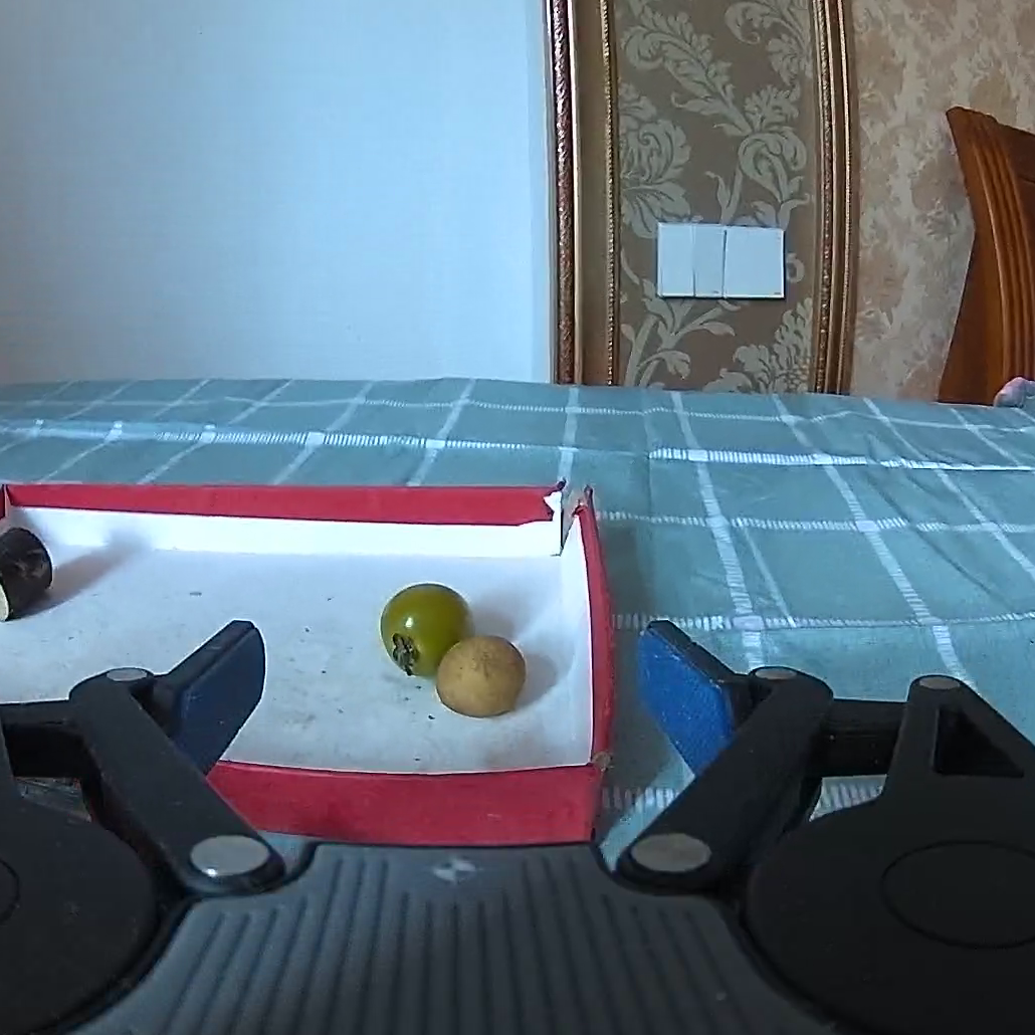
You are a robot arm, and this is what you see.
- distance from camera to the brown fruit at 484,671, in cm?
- 24.3 centimetres
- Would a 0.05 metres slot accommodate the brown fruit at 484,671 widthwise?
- Yes
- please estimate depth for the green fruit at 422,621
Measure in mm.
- 262 millimetres
